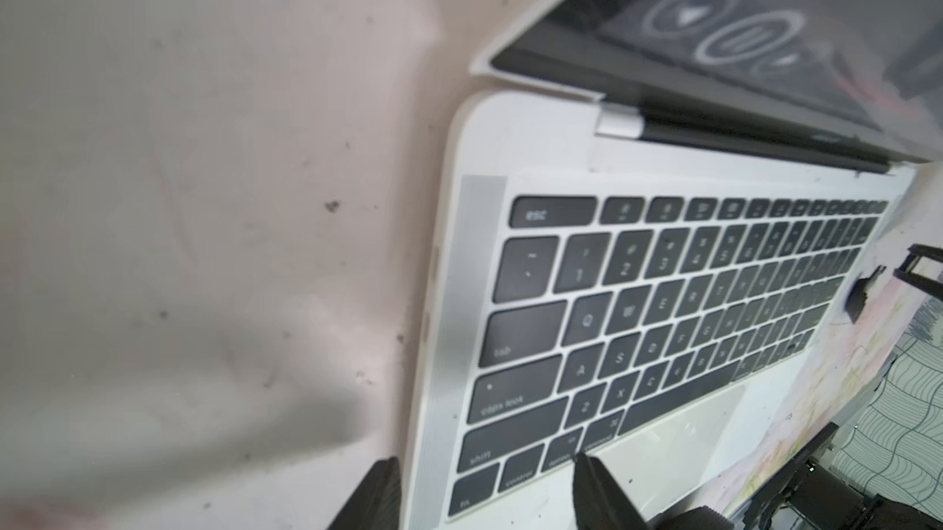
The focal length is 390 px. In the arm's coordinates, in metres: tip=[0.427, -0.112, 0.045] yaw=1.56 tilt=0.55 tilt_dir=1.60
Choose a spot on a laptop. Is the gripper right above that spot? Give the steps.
Laptop: pixel (673, 190)
Going straight down, the gripper lands at: (462, 442)
Gap right in the picture ≈ 0.063 m
Gap up in the picture ≈ 0.057 m
Picture right, in the arm's axes = (cos(yaw), sin(yaw)) = (cos(1.56), sin(1.56)) = (0.011, 1.000)
Picture up, in the arm's axes = (-sin(yaw), cos(yaw)) = (-1.000, 0.011)
Move = gap right × picture right + gap up × picture up = 0.063 × (0.011, 1.000) + 0.057 × (-1.000, 0.011) = (-0.056, 0.064) m
Target = tip + move = (0.427, -0.112) + (-0.056, 0.064) = (0.371, -0.048) m
Distance to move = √((-0.056)² + 0.064²) = 0.085 m
Lined up (within 0.02 m)? 0.085 ≥ 0.02, so no
